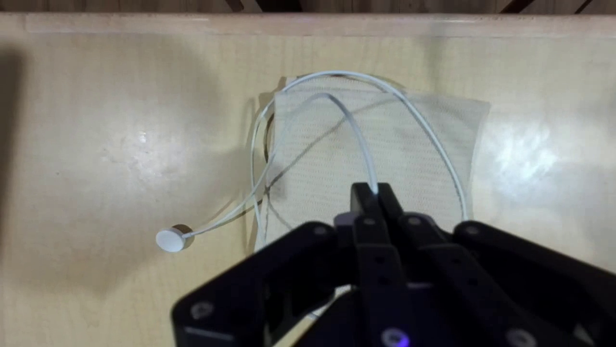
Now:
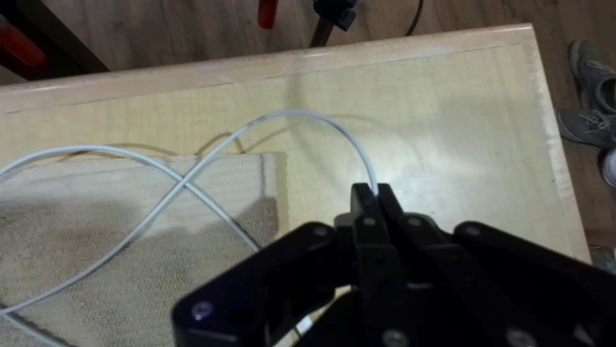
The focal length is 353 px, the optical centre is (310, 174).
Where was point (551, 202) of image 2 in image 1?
out of view
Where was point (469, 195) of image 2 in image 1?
out of view
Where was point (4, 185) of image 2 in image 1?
[294, 86]
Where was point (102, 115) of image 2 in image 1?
[360, 46]
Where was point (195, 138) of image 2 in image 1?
[423, 76]
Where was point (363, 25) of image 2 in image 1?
out of view
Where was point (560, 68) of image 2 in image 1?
out of view
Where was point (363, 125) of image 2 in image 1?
[569, 91]
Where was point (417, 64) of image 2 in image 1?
out of view
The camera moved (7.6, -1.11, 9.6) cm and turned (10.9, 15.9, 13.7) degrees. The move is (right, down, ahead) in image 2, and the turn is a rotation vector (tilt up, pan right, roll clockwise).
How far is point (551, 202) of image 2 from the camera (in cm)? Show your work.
In image 1: out of view, so can't triangulate
Depth by eye: about 29.3 cm
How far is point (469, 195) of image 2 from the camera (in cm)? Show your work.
In image 1: out of view, so can't triangulate
Depth by eye: about 28.3 cm
